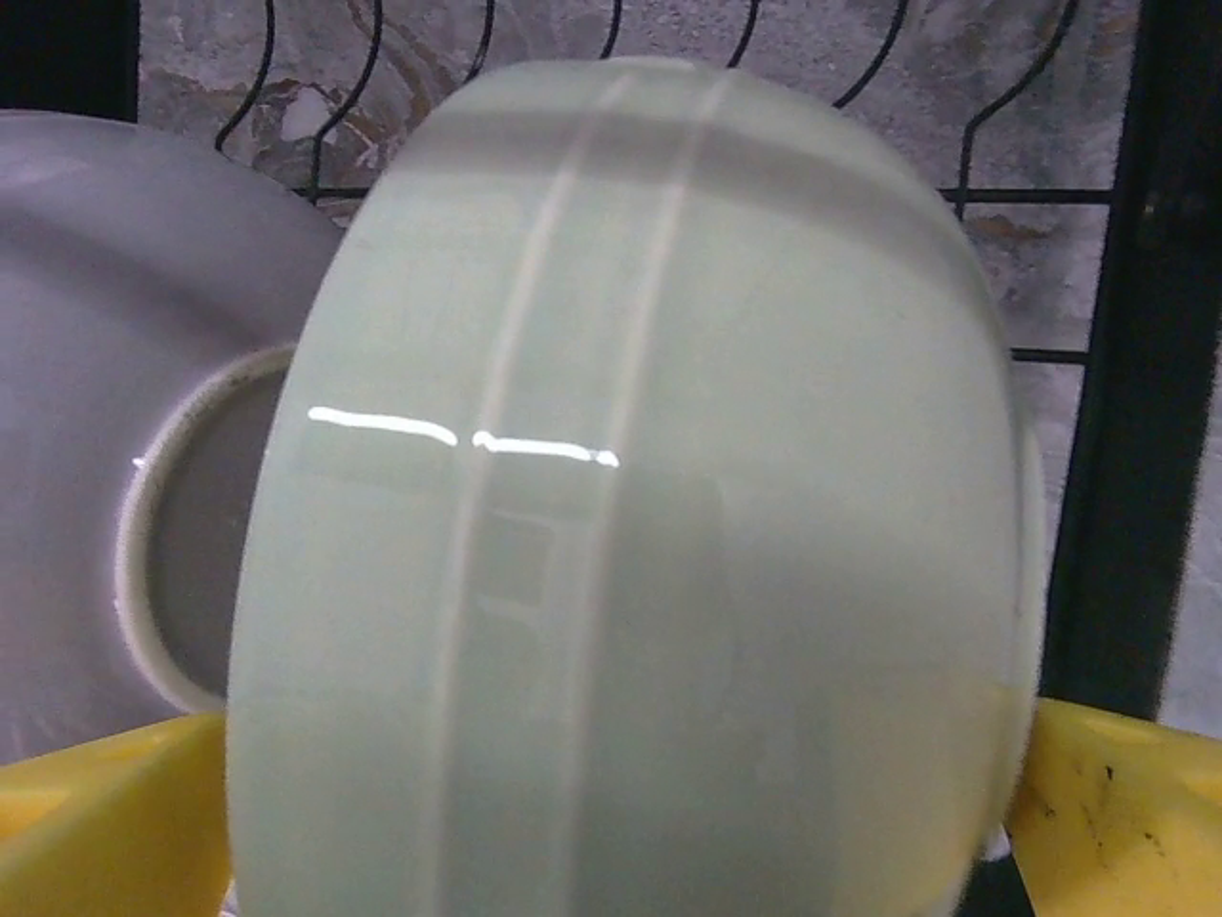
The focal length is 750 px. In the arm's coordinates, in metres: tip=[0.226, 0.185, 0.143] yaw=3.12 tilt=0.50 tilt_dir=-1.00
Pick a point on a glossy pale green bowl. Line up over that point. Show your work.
Glossy pale green bowl: pixel (638, 606)
Spot straight below the gripper: (622, 741)
Gap right in the image ≈ 0.010 m
Gap up in the image ≈ 0.024 m
Image right, in the arm's axes = (cos(yaw), sin(yaw)) = (cos(3.12), sin(3.12)) = (-1.000, 0.022)
Image up, in the arm's axes = (-sin(yaw), cos(yaw)) = (-0.022, -1.000)
Move = gap right · image right + gap up · image up = 0.010 · (-1.000, 0.022) + 0.024 · (-0.022, -1.000) = (-0.011, -0.024) m
Goal = tip + move = (0.226, 0.185) + (-0.011, -0.024) = (0.215, 0.161) m
Length of the move = √((-0.011)² + (-0.024)²) = 0.026 m
Lined up before moving (within 0.02 m)? 0.026 ≥ 0.02, so no
